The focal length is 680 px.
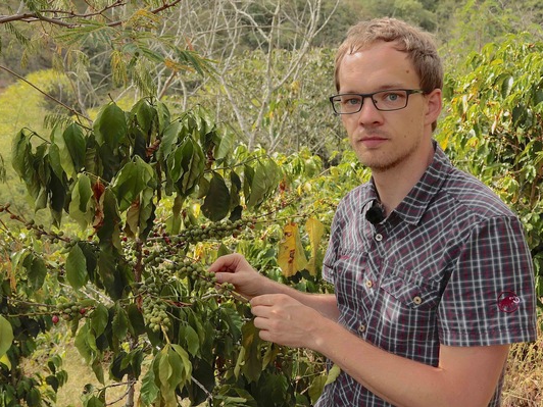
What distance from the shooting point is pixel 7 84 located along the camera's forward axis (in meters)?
16.5

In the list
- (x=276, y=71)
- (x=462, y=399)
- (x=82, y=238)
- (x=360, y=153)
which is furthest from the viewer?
(x=276, y=71)

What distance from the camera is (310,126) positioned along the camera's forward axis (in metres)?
10.4

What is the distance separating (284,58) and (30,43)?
8.13m

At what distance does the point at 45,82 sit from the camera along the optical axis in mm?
12946

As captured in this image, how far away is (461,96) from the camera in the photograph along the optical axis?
4255 mm

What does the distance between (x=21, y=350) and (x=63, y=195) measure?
63.7 inches

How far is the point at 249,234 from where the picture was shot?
311 cm

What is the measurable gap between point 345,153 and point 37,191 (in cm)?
312

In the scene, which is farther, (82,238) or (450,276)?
(82,238)

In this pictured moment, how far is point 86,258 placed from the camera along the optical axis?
63.9 inches

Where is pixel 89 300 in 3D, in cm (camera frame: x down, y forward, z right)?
(24, 165, -44)

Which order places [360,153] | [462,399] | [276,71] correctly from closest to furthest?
[462,399] → [360,153] → [276,71]

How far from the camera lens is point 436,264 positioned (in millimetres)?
1340

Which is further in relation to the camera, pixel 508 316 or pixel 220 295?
pixel 220 295

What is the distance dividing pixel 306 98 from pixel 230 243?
21.4 feet

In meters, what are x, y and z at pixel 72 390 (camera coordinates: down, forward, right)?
(1.66, 6.02, -1.76)

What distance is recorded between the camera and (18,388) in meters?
2.93

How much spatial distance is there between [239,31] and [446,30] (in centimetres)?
864

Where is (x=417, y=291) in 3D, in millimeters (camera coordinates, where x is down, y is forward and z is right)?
(175, 1361, 292)

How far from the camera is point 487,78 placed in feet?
13.5

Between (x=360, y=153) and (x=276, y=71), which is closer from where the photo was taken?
(x=360, y=153)

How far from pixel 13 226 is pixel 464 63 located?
3.03 metres
